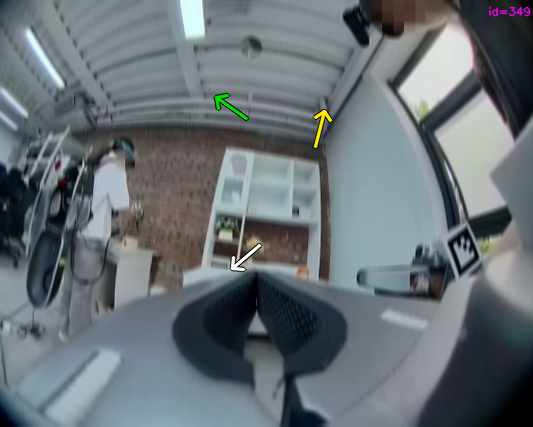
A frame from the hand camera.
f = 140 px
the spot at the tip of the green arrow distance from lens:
1.6 m
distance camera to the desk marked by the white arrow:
1.2 m
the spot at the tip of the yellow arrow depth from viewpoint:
1.6 m
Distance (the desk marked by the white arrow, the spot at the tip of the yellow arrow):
2.1 m
